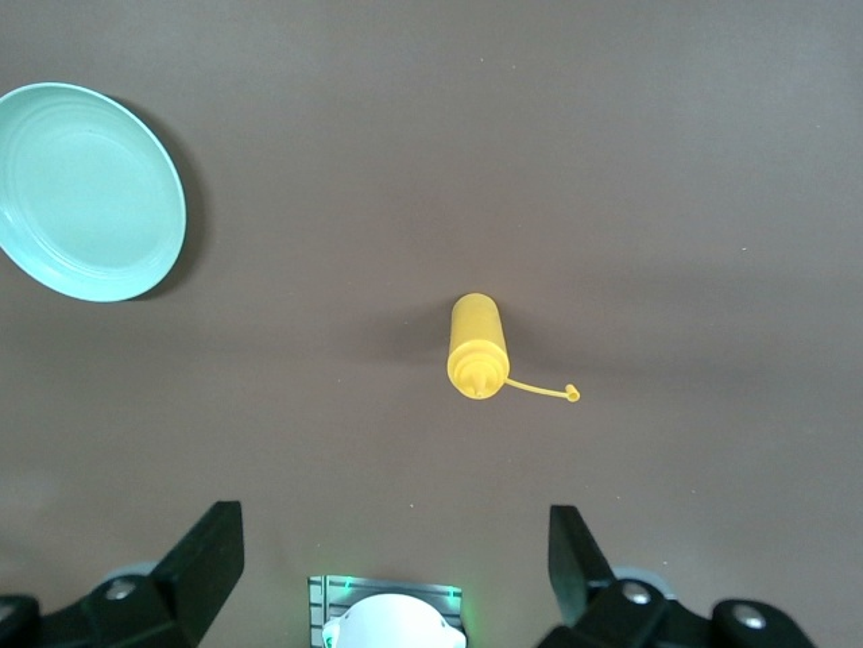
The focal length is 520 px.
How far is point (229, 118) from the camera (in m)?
0.477
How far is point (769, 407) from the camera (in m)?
0.555
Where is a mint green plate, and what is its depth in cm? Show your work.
Pixel: (91, 189)
Endpoints: (93, 91), (93, 300)
Size in pixels = 300 − 91 = 209 px
True size ≈ 19.7 cm
Distance from the camera = focal length × true size / size in pixels = 520 × 19.7 / 209 = 49.0 cm
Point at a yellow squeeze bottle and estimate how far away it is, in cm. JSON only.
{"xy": [478, 363], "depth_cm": 39.1}
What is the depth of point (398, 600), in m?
0.655
